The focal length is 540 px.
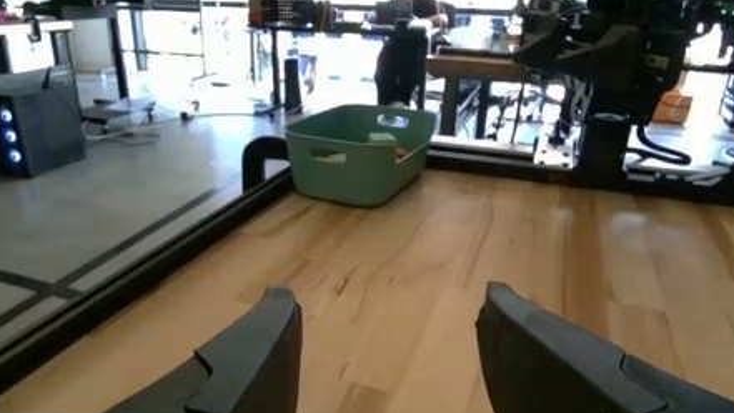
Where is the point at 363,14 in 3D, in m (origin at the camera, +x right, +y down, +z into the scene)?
(-0.027, -1.152, 3.263)

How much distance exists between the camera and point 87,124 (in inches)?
134.59

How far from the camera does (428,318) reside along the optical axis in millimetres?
381

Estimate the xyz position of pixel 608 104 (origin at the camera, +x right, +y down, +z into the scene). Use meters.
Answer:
(0.282, -0.120, 0.649)

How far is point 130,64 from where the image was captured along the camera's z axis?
13.302 feet

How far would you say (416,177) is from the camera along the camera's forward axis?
706mm

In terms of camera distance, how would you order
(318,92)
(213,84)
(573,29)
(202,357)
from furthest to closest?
(213,84), (318,92), (573,29), (202,357)

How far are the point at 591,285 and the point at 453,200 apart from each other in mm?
205

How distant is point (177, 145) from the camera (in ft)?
10.575

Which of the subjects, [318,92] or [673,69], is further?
[318,92]

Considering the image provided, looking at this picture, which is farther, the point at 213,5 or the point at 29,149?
the point at 213,5

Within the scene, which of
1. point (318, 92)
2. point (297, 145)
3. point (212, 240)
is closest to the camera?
point (212, 240)

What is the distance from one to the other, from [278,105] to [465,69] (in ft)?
6.844

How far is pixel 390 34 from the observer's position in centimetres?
286.8

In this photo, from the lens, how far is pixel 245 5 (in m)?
3.742

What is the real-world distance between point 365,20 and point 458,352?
10.089 feet

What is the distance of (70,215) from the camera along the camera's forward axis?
223.9 centimetres

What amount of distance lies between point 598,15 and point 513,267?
26.2cm

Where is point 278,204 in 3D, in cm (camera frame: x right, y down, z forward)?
(-9.8, -0.3, 59.1)

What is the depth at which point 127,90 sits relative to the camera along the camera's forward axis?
3.786m

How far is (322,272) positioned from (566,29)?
336 millimetres

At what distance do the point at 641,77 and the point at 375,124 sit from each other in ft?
1.047

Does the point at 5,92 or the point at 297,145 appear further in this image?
the point at 5,92
